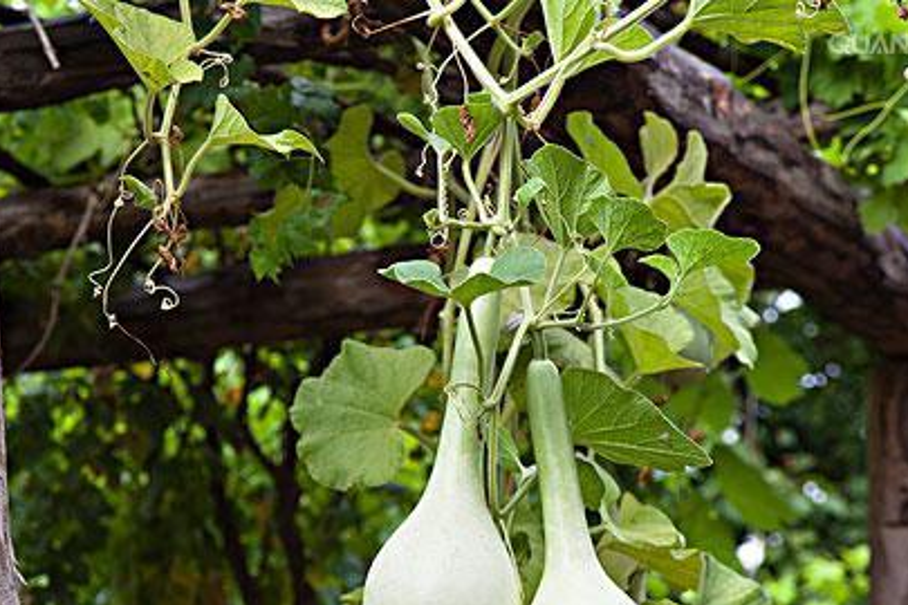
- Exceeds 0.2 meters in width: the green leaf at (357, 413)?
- No.
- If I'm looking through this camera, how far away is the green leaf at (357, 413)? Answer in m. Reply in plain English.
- The green leaf at (357, 413) has a depth from the camera of 2.00 meters.
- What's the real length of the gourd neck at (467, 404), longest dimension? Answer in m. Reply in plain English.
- At full length, the gourd neck at (467, 404) measures close to 0.15 meters.
